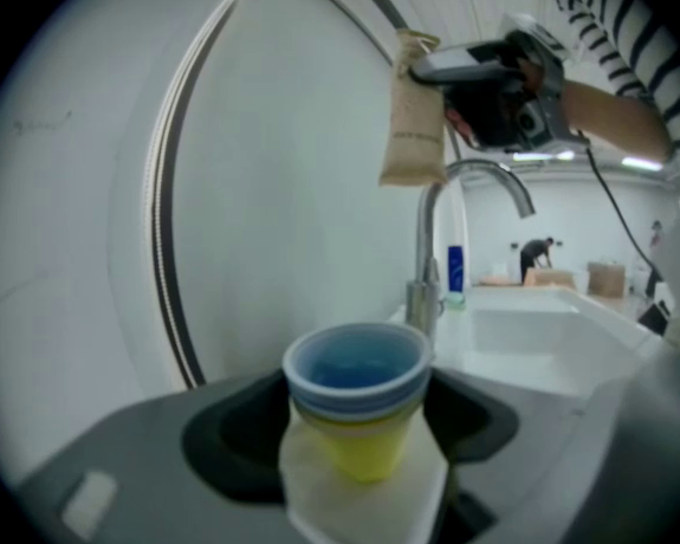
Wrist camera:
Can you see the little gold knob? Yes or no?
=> no
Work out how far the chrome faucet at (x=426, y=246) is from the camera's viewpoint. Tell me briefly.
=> Looks like 20.9 cm.
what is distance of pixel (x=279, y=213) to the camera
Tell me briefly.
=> The depth is 29.2 cm.
